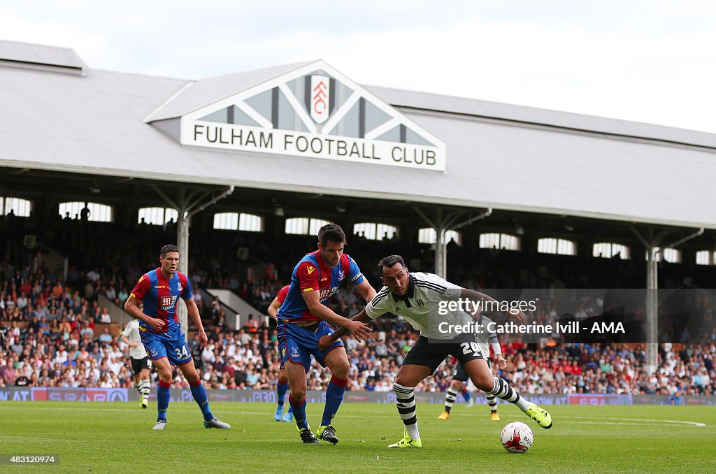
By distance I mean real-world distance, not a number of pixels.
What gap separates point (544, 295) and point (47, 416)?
25.9m

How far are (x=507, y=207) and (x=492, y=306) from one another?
2352cm

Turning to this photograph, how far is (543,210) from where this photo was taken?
34.8 metres

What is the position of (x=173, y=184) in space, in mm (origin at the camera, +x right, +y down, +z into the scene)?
(-5273, -1491, 30266)

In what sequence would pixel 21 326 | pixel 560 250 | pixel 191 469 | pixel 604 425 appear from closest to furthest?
1. pixel 191 469
2. pixel 604 425
3. pixel 21 326
4. pixel 560 250

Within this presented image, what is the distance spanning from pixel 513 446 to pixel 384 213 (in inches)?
1248

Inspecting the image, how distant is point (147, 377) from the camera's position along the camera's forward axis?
22609mm

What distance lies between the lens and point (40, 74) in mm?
35750

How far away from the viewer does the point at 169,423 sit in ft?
50.4

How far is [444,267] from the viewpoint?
34.5 m

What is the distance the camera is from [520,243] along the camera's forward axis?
46.1 m

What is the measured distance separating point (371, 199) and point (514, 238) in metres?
14.0

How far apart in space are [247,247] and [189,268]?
10.4ft

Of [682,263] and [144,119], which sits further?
[682,263]

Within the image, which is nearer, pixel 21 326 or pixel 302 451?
pixel 302 451

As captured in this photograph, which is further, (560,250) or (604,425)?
(560,250)

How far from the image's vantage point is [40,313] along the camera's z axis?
30.4 metres

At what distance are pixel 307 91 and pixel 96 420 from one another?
19.8 metres

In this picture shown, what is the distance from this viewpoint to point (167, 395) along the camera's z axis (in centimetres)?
1414

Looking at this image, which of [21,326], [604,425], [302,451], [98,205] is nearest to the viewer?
[302,451]

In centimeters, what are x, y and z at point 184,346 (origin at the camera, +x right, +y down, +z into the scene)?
(-228, 144, 1390)

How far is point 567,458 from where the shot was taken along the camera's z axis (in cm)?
1005

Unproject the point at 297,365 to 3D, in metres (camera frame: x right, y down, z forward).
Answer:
(-0.65, 1.39, 11.38)
